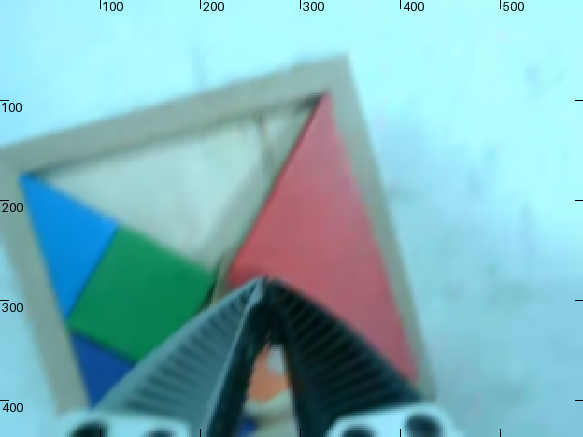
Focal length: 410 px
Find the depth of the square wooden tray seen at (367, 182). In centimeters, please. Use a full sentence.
The distance between the lens and the square wooden tray seen at (367, 182) is 13.6 centimeters.
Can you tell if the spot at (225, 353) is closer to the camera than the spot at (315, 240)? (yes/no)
yes
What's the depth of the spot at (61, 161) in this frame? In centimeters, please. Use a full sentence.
The camera sees the spot at (61, 161) at a depth of 13.1 centimeters.
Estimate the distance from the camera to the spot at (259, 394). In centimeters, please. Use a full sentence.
The distance from the camera to the spot at (259, 394) is 14.0 centimeters.
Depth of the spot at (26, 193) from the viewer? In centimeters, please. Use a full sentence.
The z-distance from the camera to the spot at (26, 193) is 13.1 centimeters.
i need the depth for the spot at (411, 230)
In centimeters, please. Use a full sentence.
In this image, the depth of the spot at (411, 230) is roughly 13.9 centimeters.
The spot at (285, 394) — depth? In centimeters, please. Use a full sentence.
The camera sees the spot at (285, 394) at a depth of 14.0 centimeters.
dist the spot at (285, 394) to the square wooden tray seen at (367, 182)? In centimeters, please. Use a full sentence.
Taking depth into account, the spot at (285, 394) and the square wooden tray seen at (367, 182) are 7.6 centimeters apart.
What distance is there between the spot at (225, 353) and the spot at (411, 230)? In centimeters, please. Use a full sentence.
The straight-line distance between the spot at (225, 353) and the spot at (411, 230) is 7.5 centimeters.
